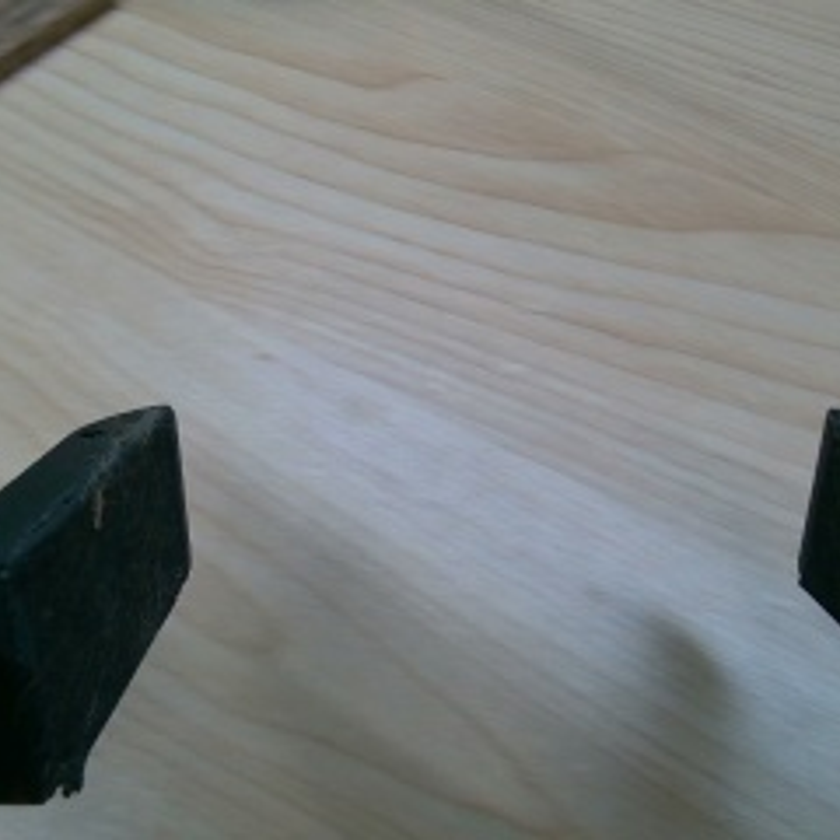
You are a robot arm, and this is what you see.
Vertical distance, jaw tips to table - 17 millimetres
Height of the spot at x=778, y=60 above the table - 0 millimetres
